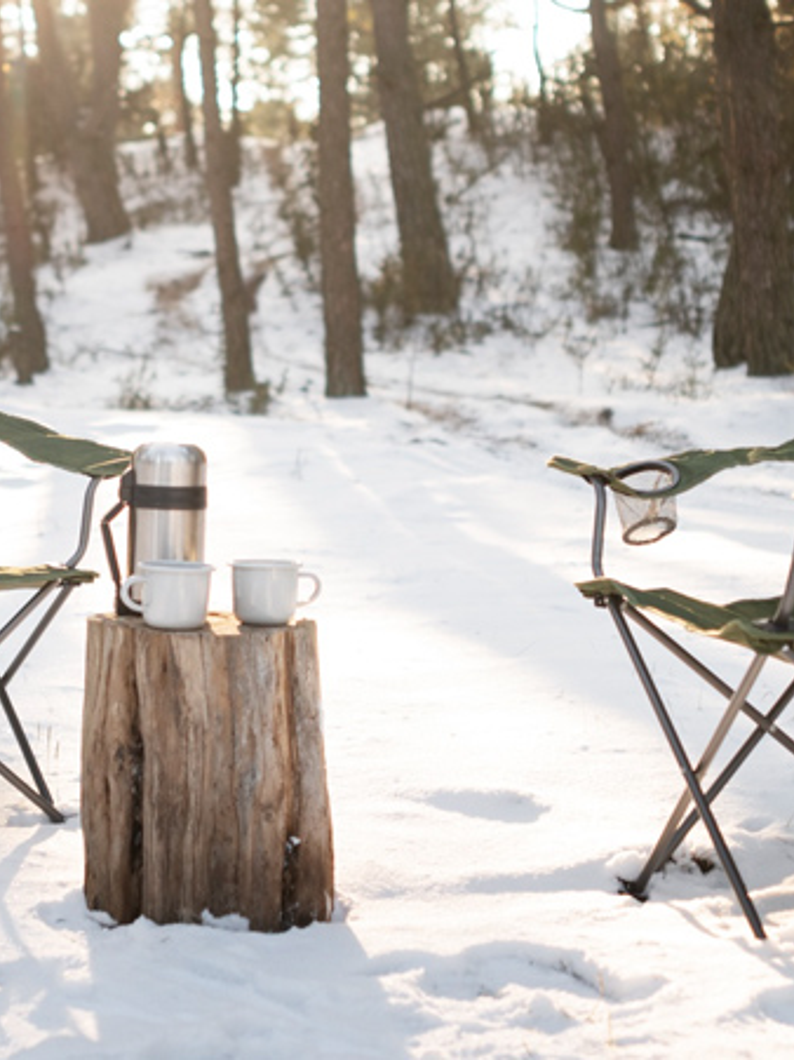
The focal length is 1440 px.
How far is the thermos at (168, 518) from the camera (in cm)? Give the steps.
Opposite edges: (163, 442), (163, 561)
Real span across the line of sight: about 18.2 cm
Span in pixels = 561 - 442 = 119 px
Depth = focal length * real span / span in pixels = 1440 * 18.2 / 119 = 220.2 cm
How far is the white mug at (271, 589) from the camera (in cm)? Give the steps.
Opposite edges: (231, 592), (321, 592)
Real span across the line of sight: about 12.9 cm
Span in pixels = 321 - 231 = 90 px
Depth = focal length * real span / span in pixels = 1440 * 12.9 / 90 = 206.4 cm
